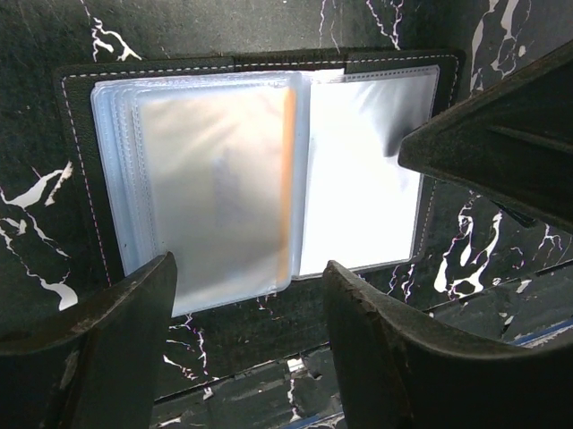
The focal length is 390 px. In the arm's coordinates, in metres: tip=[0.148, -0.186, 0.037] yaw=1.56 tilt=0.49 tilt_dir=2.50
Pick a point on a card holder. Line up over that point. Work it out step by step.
Card holder: at (243, 176)
Going straight down, the gripper lands at: (233, 241)
Offset right in the picture ~ 0.005 m
Offset up in the picture ~ 0.029 m
Picture right, in the arm's axes = (cos(yaw), sin(yaw)) = (cos(1.56), sin(1.56)) = (0.011, 1.000)
Picture up, in the arm's axes = (-sin(yaw), cos(yaw)) = (-1.000, 0.011)
Move = offset right * picture right + offset up * picture up = 0.005 * (0.011, 1.000) + 0.029 * (-1.000, 0.011) = (-0.029, 0.005) m
Goal = tip + move = (0.148, -0.186) + (-0.029, 0.005) = (0.119, -0.181) m
Length of the move = sqrt((-0.029)**2 + 0.005**2) = 0.029 m
Lined up before the move (within 0.02 m)? 0.029 >= 0.02, so no
